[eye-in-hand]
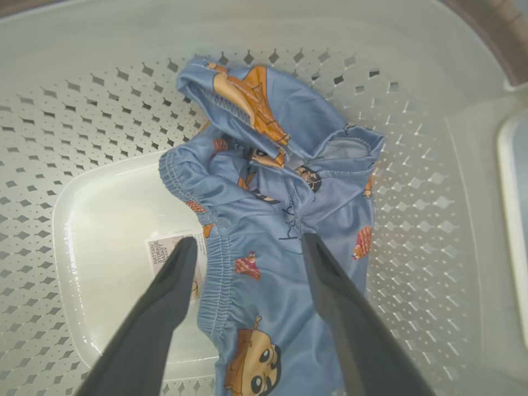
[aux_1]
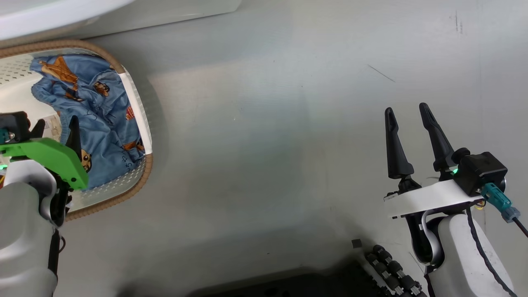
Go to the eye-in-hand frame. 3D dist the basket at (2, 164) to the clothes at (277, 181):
16cm.
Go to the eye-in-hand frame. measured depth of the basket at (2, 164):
15cm.
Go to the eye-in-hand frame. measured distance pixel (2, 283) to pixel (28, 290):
2cm.
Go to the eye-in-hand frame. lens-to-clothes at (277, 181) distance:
17cm.
